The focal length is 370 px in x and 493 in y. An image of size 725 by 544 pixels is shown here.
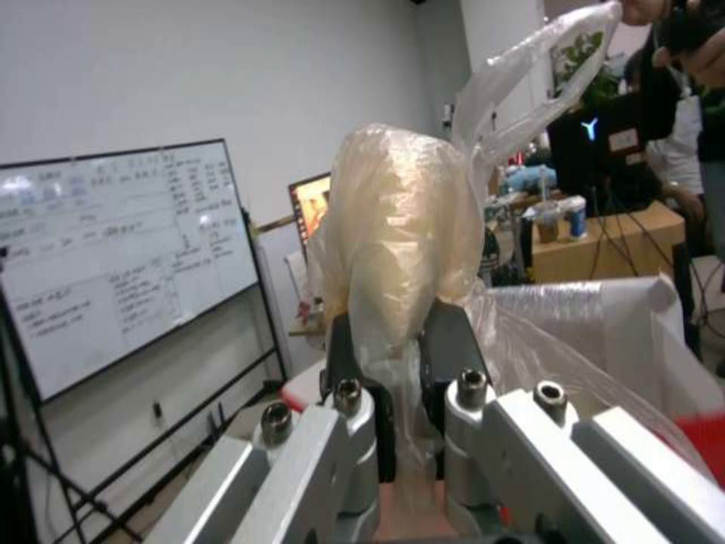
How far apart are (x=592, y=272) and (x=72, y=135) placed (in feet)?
8.531

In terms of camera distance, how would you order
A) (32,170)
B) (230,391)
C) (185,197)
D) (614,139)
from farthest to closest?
(230,391)
(185,197)
(32,170)
(614,139)

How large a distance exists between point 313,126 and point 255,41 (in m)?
0.778

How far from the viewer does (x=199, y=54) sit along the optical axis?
267.1cm

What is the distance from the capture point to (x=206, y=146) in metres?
2.570

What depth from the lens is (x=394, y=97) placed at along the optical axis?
16.555 ft

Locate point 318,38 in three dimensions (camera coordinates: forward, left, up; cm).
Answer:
(380.0, 43.7, 183.7)

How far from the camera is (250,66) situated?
304.5 centimetres

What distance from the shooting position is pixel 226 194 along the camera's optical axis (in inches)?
104.83

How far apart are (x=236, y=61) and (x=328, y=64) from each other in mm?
1237

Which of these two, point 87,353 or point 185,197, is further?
point 185,197

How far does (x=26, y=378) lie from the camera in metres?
1.689

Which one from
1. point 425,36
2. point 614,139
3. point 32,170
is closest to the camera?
point 614,139

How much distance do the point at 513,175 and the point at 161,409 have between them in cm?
258.8

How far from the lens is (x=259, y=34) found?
124.33 inches

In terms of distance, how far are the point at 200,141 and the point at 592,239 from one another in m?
2.373

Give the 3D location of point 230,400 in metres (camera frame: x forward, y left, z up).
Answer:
(2.769, 0.979, -0.709)

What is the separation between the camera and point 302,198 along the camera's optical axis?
4.586ft

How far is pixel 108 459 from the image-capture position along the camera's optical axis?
2.099m

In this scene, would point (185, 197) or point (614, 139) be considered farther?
point (185, 197)

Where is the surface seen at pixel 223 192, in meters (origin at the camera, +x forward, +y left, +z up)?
(2.647, 0.984, 0.447)

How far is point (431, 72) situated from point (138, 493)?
528.5 centimetres
